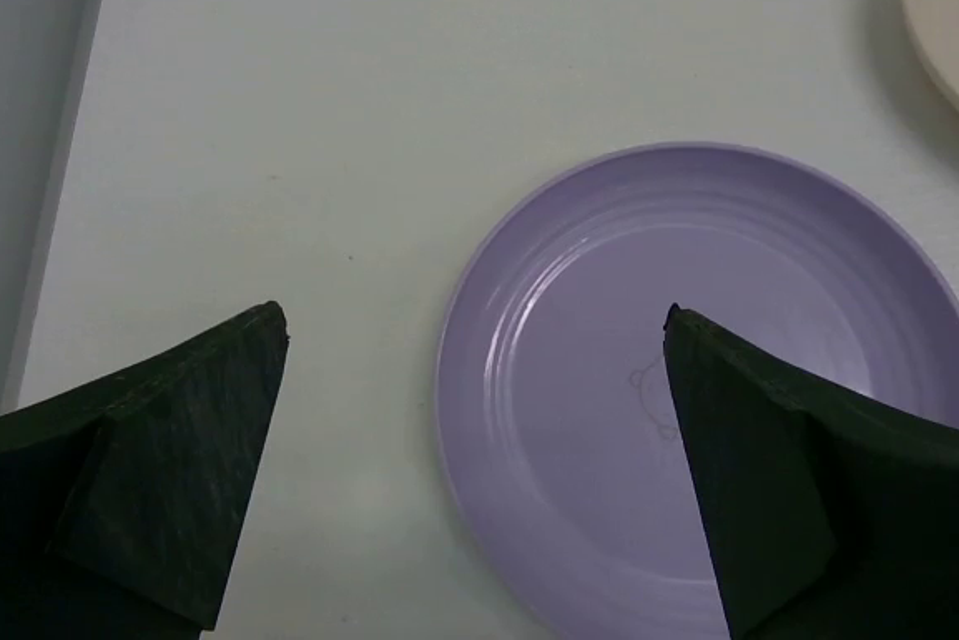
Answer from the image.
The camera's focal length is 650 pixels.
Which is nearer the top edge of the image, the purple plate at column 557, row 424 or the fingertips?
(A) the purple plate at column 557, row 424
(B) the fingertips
B
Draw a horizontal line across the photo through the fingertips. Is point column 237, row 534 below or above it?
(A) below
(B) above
A
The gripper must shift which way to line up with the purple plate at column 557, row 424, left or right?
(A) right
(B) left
A
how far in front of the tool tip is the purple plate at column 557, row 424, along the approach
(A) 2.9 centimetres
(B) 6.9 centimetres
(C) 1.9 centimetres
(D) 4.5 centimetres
A
